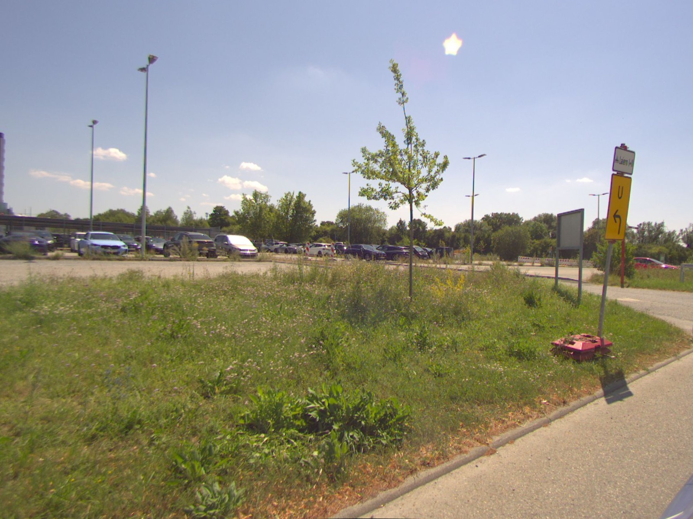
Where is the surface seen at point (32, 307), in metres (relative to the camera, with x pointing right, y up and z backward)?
(-4.39, -0.65, -6.26)

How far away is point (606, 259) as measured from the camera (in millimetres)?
21468

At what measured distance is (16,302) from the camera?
665 cm

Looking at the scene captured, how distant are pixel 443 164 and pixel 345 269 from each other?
334cm

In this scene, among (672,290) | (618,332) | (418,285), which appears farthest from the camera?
(672,290)

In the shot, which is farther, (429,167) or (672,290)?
(672,290)

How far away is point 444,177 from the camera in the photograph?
8.43m

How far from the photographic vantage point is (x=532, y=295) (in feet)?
30.8

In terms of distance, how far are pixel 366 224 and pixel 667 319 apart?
2584 inches

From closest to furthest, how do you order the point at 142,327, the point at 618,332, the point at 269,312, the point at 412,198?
the point at 142,327
the point at 269,312
the point at 618,332
the point at 412,198

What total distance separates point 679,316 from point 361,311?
8712mm

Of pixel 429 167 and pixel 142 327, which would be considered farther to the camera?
pixel 429 167

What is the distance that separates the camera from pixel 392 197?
28.3 feet

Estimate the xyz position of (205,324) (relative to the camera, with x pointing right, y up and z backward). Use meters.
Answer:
(-1.91, -0.85, -5.96)

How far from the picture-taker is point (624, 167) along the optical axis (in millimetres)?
5880

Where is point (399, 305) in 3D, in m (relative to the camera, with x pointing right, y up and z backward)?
(0.95, -0.79, -7.70)

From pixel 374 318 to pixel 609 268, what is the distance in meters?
19.9

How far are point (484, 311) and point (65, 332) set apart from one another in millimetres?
6588

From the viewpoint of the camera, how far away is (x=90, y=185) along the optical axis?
36.5 meters

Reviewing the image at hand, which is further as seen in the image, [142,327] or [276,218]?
[276,218]

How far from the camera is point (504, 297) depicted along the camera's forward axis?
9.84 metres

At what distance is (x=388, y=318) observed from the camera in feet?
22.5

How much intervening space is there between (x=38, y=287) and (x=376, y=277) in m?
5.90
